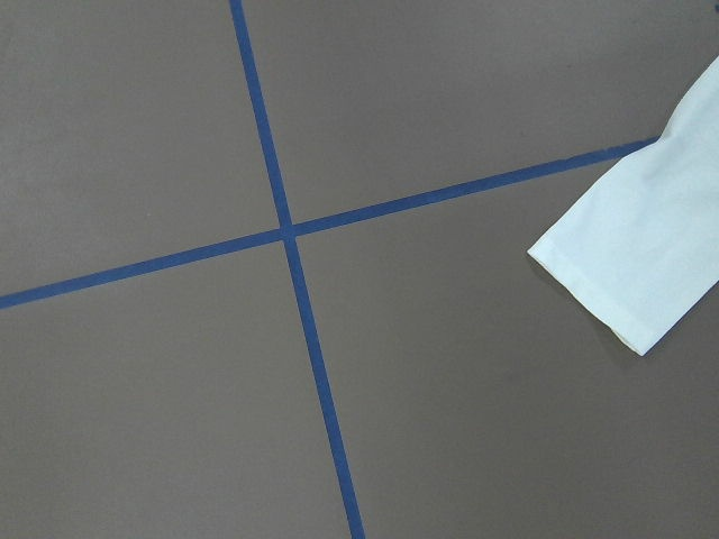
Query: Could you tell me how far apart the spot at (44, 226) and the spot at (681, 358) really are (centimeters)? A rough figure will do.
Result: It comes to 52 centimeters.
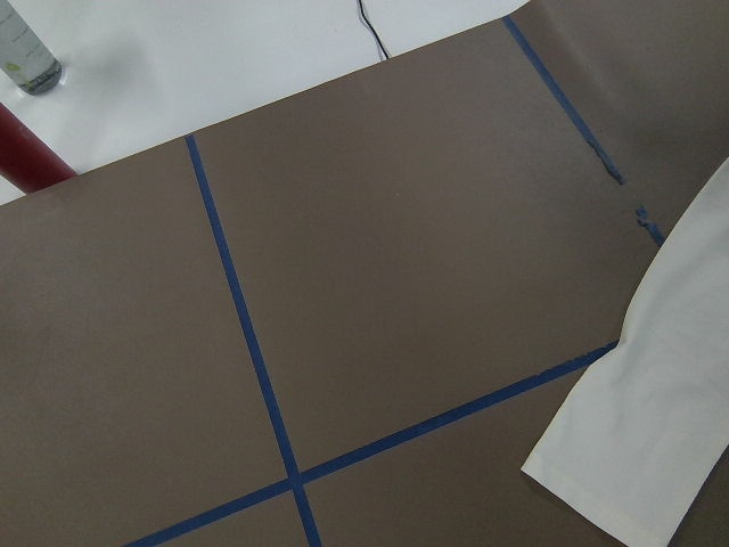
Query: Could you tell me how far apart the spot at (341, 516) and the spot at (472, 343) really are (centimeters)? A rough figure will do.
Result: It comes to 19 centimeters.
